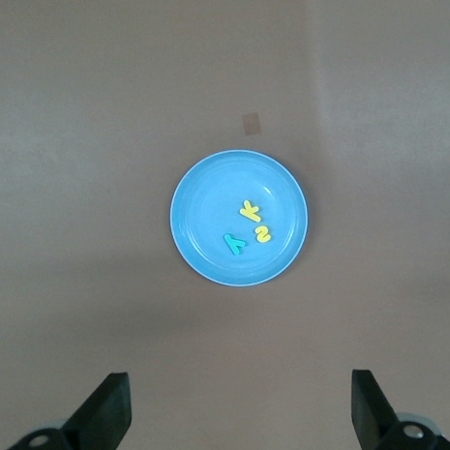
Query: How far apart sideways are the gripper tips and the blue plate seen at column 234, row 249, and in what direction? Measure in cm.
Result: left 3.8 centimetres
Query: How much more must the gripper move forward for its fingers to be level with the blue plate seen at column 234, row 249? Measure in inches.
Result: about 15.8 inches
